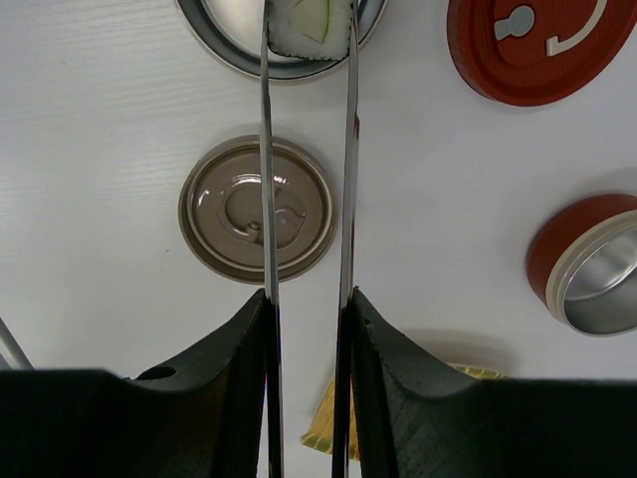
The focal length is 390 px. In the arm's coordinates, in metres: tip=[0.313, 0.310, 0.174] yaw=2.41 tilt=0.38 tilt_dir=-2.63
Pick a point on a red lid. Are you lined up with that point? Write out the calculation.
Red lid: at (523, 52)
Where the gripper would land: (284, 167)
Error right in the image ≈ 0.151 m
Error up in the image ≈ 0.077 m
Image right, in the arm's axes = (cos(yaw), sin(yaw)) = (cos(2.41), sin(2.41)) = (-0.744, 0.668)
Image up, in the arm's axes = (-sin(yaw), cos(yaw)) = (-0.668, -0.744)
Move = error right · image right + error up · image up = 0.151 · (-0.744, 0.668) + 0.077 · (-0.668, -0.744) = (-0.164, 0.044) m
New position = tip + move = (0.313, 0.310) + (-0.164, 0.044) = (0.149, 0.354) m
Distance to move = √((-0.164)² + 0.044²) = 0.170 m
Lined up (within 0.02 m)? 0.170 ≥ 0.02, so no
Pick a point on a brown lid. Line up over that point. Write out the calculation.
Brown lid: at (220, 203)
Where the gripper would land: (284, 167)
Error right in the image ≈ -0.047 m
Error up in the image ≈ -0.026 m
Image right, in the arm's axes = (cos(yaw), sin(yaw)) = (cos(2.41), sin(2.41)) = (-0.744, 0.668)
Image up, in the arm's axes = (-sin(yaw), cos(yaw)) = (-0.668, -0.744)
Move = error right · image right + error up · image up = -0.047 · (-0.744, 0.668) + (-0.026) · (-0.668, -0.744) = (0.052, -0.012) m
New position = tip + move = (0.313, 0.310) + (0.052, -0.012) = (0.365, 0.298) m
Distance to move = √(0.052² + (-0.012)²) = 0.053 m
Already lined up (within 0.02 m)? 0.053 ≥ 0.02, so no
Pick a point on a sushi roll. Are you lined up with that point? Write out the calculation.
Sushi roll: at (306, 29)
Where the gripper would land: (284, 167)
Error right in the image ≈ 0.008 m
Error up in the image ≈ 0.088 m
Image right, in the arm's axes = (cos(yaw), sin(yaw)) = (cos(2.41), sin(2.41)) = (-0.744, 0.668)
Image up, in the arm's axes = (-sin(yaw), cos(yaw)) = (-0.668, -0.744)
Move = error right · image right + error up · image up = 0.008 · (-0.744, 0.668) + 0.088 · (-0.668, -0.744) = (-0.065, -0.060) m
New position = tip + move = (0.313, 0.310) + (-0.065, -0.060) = (0.248, 0.250) m
Distance to move = √((-0.065)² + (-0.060)²) = 0.088 m
Lined up (within 0.02 m)? 0.088 ≥ 0.02, so no
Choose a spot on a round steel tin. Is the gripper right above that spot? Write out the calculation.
Round steel tin: at (226, 25)
Where the gripper would land: (284, 167)
Error right in the image ≈ -0.033 m
Error up in the image ≈ 0.089 m
Image right, in the arm's axes = (cos(yaw), sin(yaw)) = (cos(2.41), sin(2.41)) = (-0.744, 0.668)
Image up, in the arm's axes = (-sin(yaw), cos(yaw)) = (-0.668, -0.744)
Move = error right · image right + error up · image up = -0.033 · (-0.744, 0.668) + 0.089 · (-0.668, -0.744) = (-0.035, -0.088) m
New position = tip + move = (0.313, 0.310) + (-0.035, -0.088) = (0.278, 0.222) m
Distance to move = √((-0.035)² + (-0.088)²) = 0.095 m
Lined up (within 0.02 m)? 0.095 ≥ 0.02, so no
